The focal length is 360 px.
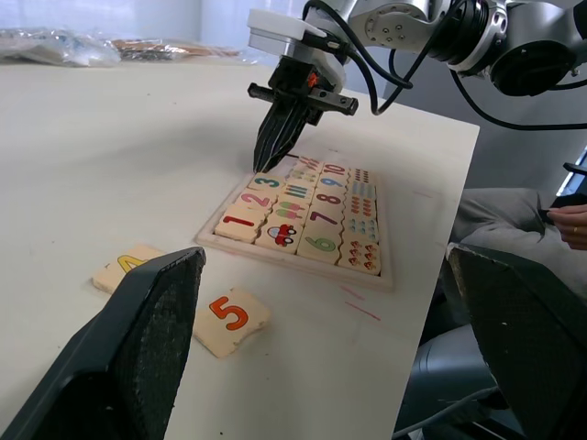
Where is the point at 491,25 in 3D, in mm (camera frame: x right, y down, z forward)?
(177, -170, 314)

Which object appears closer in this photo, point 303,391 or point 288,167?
point 303,391

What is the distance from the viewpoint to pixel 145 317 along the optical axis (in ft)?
0.21

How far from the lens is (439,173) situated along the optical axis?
437 mm

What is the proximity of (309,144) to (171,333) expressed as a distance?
1.253 ft

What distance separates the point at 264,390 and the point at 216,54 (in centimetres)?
86.7

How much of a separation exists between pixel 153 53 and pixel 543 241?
978 mm

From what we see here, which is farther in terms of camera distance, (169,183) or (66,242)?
(169,183)

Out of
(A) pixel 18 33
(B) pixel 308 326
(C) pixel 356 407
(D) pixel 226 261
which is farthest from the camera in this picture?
(A) pixel 18 33

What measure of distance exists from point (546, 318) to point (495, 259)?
0.02m

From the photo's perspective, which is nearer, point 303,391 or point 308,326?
point 303,391

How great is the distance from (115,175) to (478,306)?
0.883ft

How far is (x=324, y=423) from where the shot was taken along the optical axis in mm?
142

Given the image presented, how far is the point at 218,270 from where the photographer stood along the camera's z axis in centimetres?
20.9

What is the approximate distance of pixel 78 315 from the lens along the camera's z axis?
161 mm

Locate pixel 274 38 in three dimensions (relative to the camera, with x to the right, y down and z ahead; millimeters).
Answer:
(-11, -134, 269)

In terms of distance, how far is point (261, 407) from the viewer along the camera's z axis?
0.14 meters

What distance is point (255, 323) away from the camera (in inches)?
6.88

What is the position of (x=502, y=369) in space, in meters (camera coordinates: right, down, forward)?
(0.046, 0.033, 0.077)

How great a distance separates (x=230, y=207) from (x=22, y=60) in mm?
495

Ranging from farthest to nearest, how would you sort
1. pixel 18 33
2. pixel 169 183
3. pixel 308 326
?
pixel 18 33 > pixel 169 183 > pixel 308 326

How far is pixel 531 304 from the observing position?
0.225 ft

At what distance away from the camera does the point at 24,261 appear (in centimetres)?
18.3
